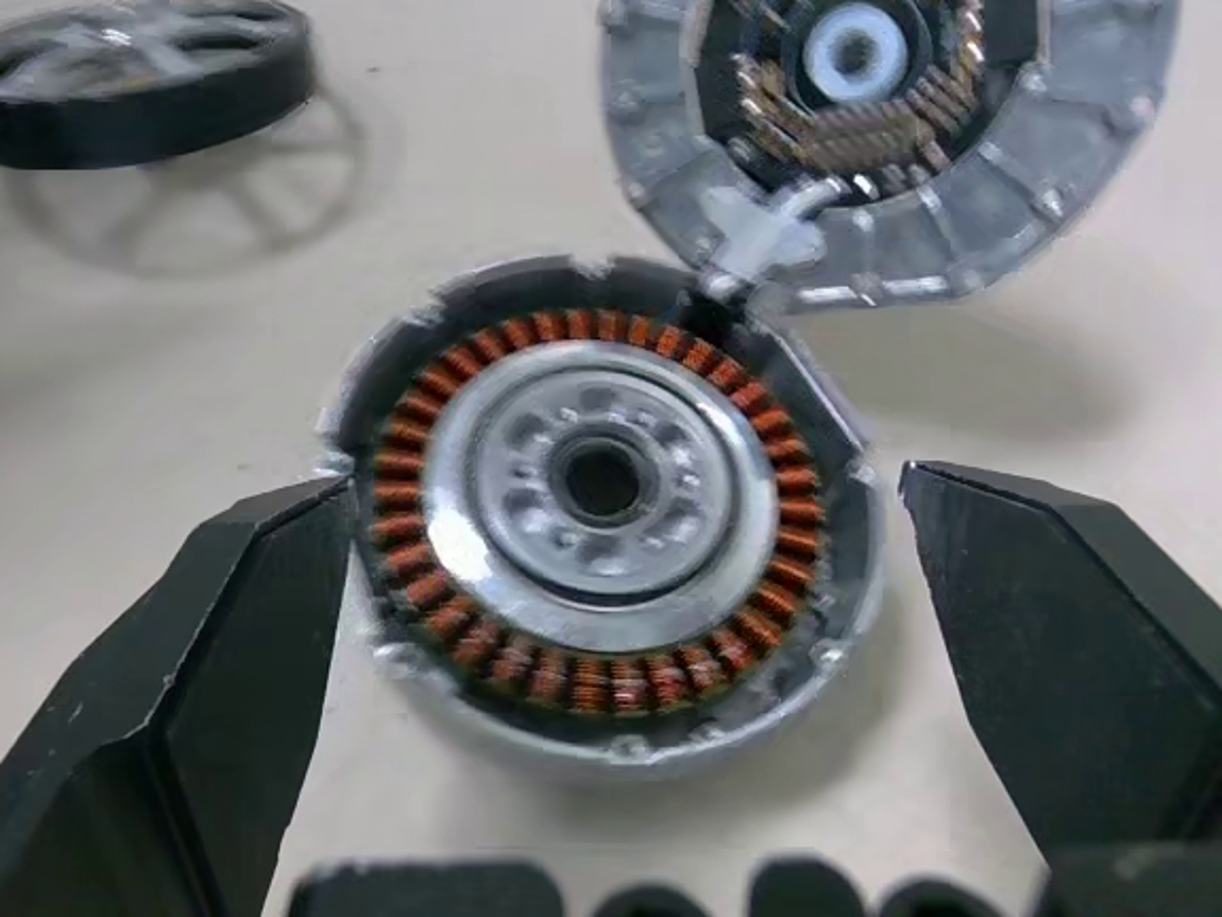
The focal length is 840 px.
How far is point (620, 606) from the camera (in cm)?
12.7
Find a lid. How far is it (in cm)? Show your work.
Location: (866, 109)
Opposite edges: (605, 105), (1159, 105)
Apparent size = 1159 - 605 = 554 px
Physical size: about 8.8 cm
Distance from the camera = focal length * physical size / apparent size = 840 * 8.8 / 554 = 13.3 cm
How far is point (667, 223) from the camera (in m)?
0.16
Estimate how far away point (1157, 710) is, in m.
0.06
